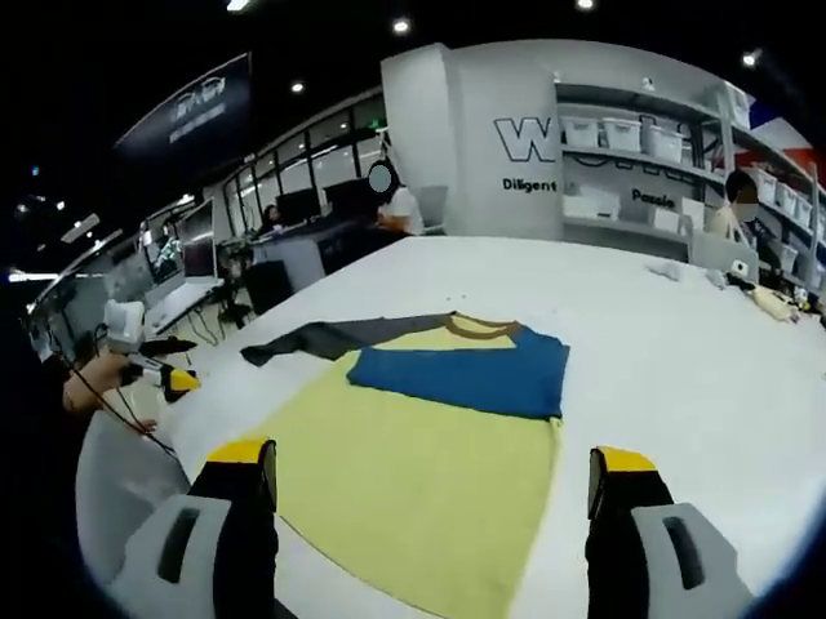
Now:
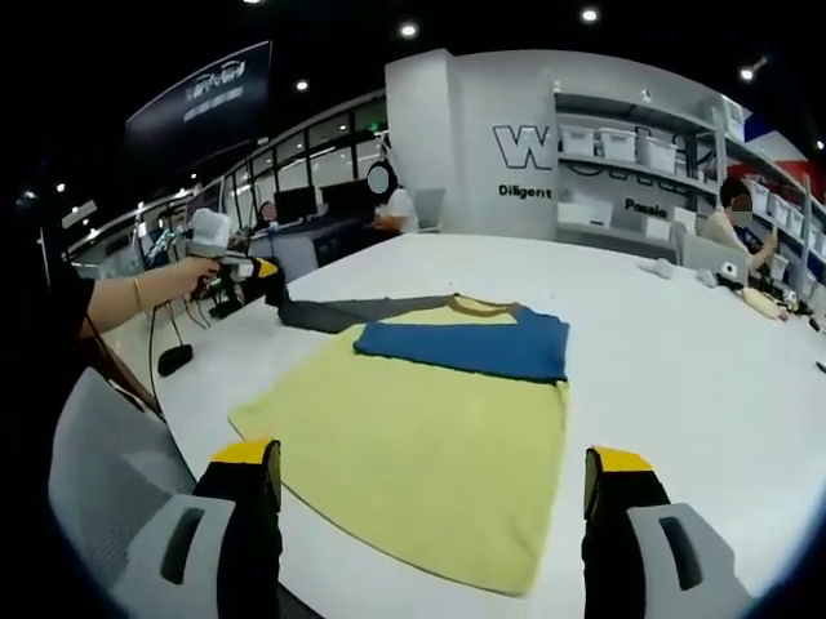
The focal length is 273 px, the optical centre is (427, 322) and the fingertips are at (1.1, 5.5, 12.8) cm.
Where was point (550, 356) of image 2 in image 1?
[546, 388]
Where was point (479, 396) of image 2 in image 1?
[471, 434]
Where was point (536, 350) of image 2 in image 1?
[532, 380]
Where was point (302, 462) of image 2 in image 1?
[298, 497]
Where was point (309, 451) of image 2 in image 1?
[304, 488]
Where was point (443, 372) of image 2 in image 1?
[437, 406]
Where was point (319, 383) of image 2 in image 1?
[315, 417]
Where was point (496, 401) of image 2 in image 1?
[487, 440]
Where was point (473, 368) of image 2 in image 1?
[466, 402]
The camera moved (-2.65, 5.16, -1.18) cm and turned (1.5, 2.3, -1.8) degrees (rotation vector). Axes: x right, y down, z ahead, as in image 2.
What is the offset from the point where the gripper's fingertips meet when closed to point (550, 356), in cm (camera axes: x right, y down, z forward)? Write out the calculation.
In image 1: (546, 388)
Lens distortion: too large to triangulate
Depth ≈ 33.7 cm
Right of the camera ≈ 16.4 cm
Down from the camera ≈ 4.6 cm
Offset = (right, down, depth) - fingertips = (16.4, 4.6, 33.7) - (1.1, 5.5, 12.8) = (15.3, -0.9, 20.9) cm
Between the fingers? no
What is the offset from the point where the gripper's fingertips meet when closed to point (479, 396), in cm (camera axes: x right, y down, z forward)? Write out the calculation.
In image 1: (471, 434)
Lens distortion: too large to triangulate
Depth ≈ 29.5 cm
Right of the camera ≈ 5.8 cm
Down from the camera ≈ 8.3 cm
Offset = (right, down, depth) - fingertips = (5.8, 8.3, 29.5) - (1.1, 5.5, 12.8) = (4.7, 2.8, 16.7) cm
Between the fingers? no
